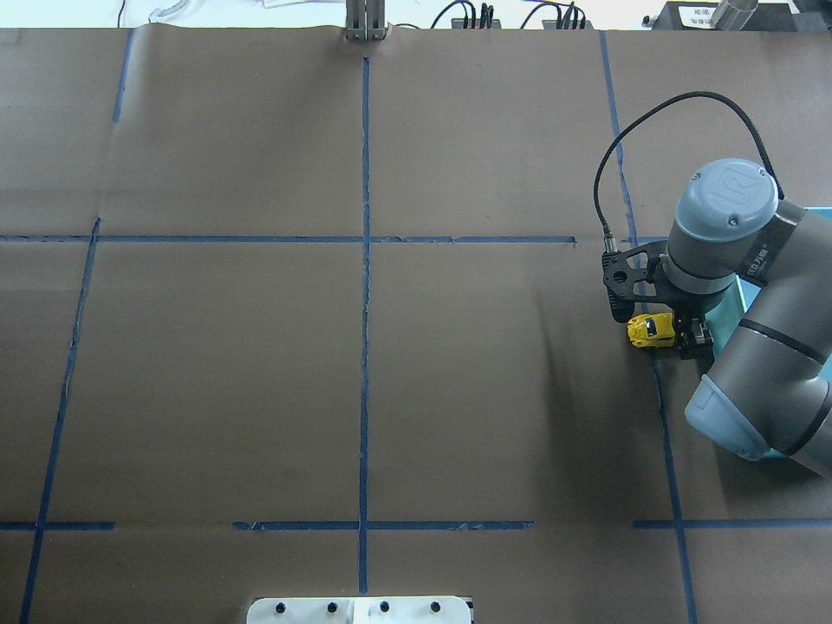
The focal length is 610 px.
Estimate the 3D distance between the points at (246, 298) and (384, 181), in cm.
27.8
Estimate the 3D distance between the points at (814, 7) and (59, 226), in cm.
142.0
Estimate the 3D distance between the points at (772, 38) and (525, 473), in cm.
87.2
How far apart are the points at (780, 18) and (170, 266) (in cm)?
116.3
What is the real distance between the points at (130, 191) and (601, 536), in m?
0.823
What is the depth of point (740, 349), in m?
0.539
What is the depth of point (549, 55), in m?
1.021
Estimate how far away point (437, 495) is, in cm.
76.7
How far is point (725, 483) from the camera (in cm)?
78.4
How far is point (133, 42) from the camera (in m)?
1.023
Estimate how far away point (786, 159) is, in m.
0.951
